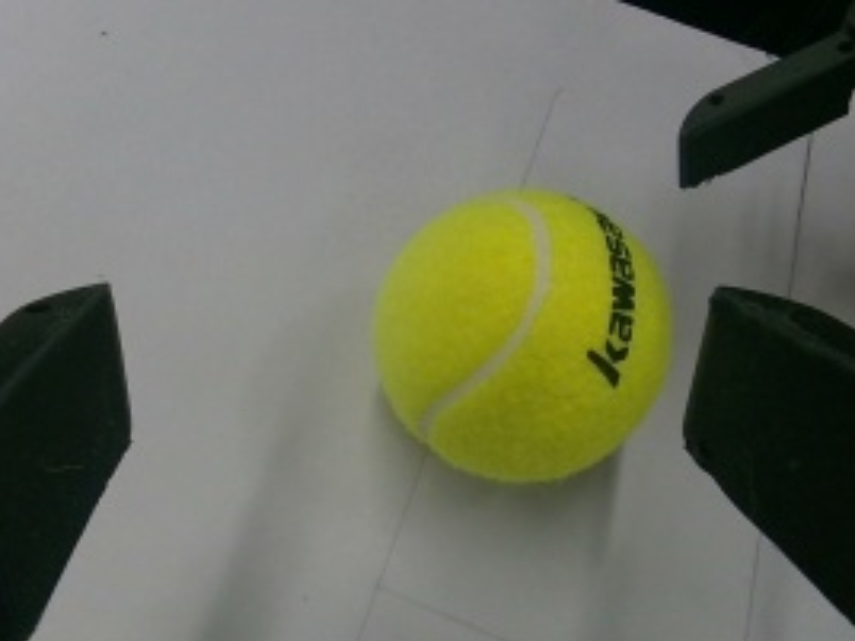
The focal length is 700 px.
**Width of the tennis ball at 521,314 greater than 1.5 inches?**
yes

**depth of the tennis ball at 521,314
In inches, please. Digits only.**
5.2

